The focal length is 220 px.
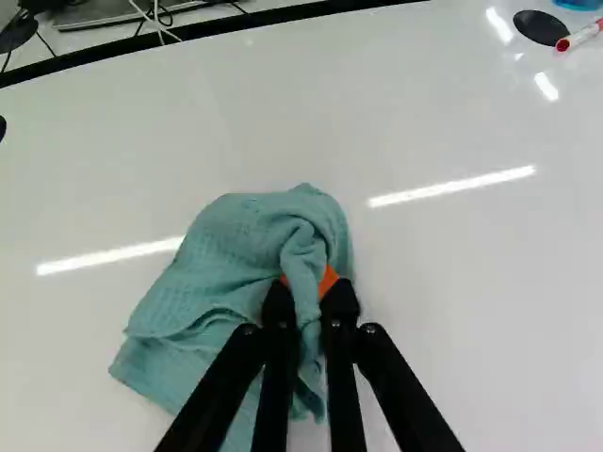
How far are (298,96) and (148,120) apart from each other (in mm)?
186

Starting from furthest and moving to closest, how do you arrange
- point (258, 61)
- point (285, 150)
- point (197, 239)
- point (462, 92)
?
point (258, 61) > point (462, 92) > point (285, 150) > point (197, 239)

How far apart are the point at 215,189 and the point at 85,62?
31.4cm

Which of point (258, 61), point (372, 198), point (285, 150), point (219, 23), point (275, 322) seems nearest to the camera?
point (275, 322)

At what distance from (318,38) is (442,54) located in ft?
0.56

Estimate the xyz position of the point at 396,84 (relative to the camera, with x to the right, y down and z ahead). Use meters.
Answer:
(0.110, -0.191, 0.285)

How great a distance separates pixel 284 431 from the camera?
8.0 cm

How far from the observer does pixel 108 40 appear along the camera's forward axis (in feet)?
1.04

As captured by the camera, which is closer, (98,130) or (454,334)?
(454,334)

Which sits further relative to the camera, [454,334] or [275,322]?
[454,334]

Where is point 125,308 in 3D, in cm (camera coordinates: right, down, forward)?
(-16.7, 6.8, 20.1)

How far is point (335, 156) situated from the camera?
25.1 centimetres

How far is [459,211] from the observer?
0.23 metres

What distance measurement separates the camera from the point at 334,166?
0.811ft

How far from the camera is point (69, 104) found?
0.930ft

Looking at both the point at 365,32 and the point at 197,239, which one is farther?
the point at 365,32

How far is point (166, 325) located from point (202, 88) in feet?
0.93

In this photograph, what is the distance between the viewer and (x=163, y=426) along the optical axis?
0.563 ft

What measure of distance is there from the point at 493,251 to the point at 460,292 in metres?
0.06

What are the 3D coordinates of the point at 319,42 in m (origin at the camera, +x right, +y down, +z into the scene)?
(0.014, -0.268, 0.312)

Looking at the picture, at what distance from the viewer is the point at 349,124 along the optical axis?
0.871 ft

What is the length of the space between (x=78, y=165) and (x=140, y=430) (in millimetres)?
282

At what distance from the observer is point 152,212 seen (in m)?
0.23
